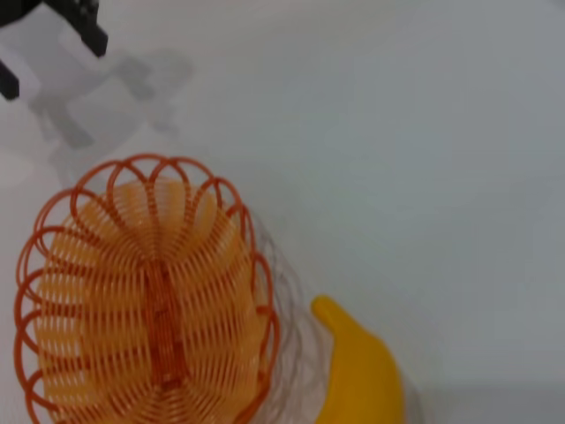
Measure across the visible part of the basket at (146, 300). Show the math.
Physical size ≈ 12.8 cm
Edge pixels: (18, 289), (272, 289)
Size in the image = 272 − 18 = 254 px
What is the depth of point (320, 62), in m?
0.439
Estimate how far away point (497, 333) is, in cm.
27.9
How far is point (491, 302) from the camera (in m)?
0.290
